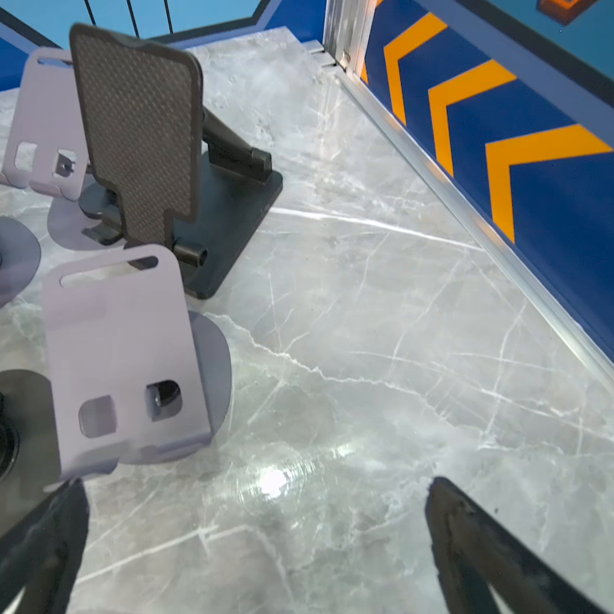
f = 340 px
breadth of the grey stand at (126, 344)	4 inches
